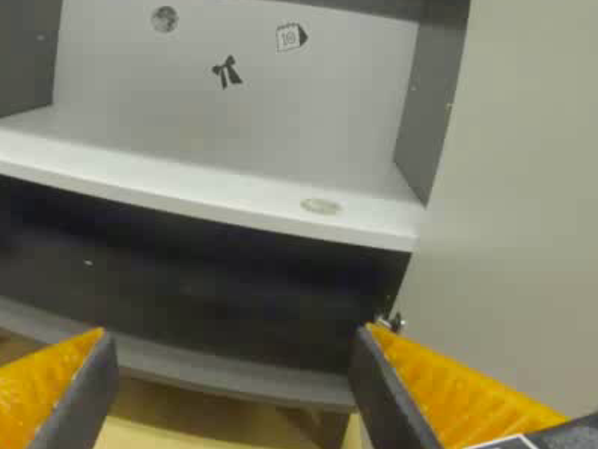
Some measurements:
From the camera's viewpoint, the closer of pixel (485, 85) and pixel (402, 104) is pixel (485, 85).
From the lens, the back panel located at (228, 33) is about 585 mm away.
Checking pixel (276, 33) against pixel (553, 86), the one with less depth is pixel (553, 86).
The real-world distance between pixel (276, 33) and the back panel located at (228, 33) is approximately 65 mm.
